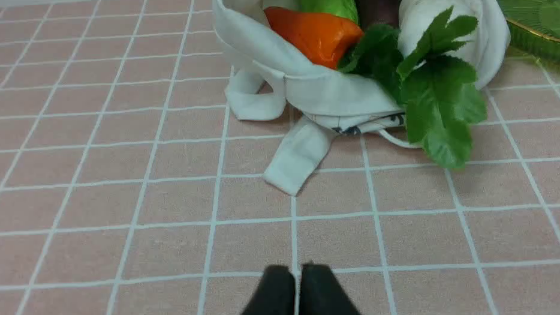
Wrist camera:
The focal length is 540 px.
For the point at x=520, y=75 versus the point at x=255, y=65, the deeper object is the point at x=520, y=75.
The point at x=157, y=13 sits 52.5 centimeters from the camera.
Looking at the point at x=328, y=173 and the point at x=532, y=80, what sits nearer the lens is the point at x=328, y=173.
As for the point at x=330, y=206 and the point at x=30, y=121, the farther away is the point at x=30, y=121.
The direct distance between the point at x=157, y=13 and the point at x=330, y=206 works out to 30.4 centimeters.
